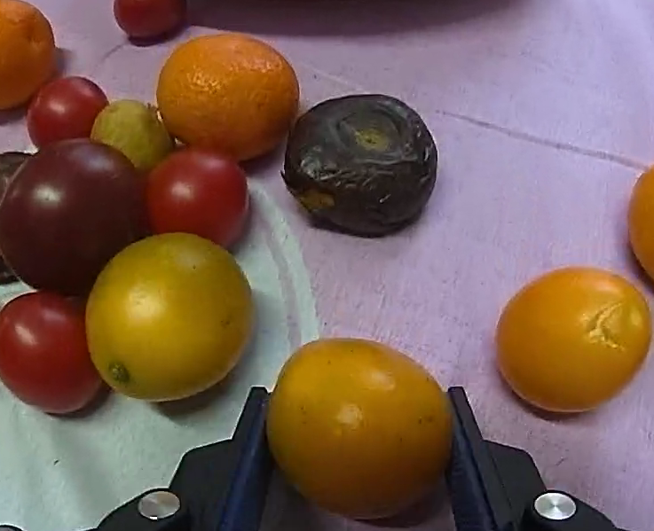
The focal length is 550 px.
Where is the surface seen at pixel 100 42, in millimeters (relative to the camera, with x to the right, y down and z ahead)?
(-101, -97, 212)

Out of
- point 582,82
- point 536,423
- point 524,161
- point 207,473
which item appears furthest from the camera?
point 582,82

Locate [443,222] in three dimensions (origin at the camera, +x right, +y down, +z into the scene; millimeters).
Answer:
(34, -13, 159)

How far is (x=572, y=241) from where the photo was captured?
15.6 cm

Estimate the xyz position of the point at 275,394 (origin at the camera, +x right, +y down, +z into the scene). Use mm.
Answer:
(-10, 26, 107)

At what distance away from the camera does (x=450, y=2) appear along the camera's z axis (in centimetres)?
22.5

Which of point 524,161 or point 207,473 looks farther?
point 524,161

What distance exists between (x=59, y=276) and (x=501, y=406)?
11.3 cm

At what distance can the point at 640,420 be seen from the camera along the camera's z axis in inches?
4.91

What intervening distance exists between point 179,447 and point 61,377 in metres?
0.033

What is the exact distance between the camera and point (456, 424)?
10.2cm

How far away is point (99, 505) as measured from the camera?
0.116m

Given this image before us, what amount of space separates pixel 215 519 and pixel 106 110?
128 millimetres

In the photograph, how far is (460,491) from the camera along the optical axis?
0.301ft

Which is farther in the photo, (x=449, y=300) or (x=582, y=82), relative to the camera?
(x=582, y=82)

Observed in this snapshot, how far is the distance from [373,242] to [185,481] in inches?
3.50

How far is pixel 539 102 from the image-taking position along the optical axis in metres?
0.189

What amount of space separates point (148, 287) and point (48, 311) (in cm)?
3.1

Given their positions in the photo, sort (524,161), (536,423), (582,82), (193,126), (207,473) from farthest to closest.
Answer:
(582,82), (524,161), (193,126), (536,423), (207,473)

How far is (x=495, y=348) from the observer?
12.8cm

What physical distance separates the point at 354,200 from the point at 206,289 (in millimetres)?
50

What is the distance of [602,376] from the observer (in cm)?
10.5

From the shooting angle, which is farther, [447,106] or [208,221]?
[447,106]
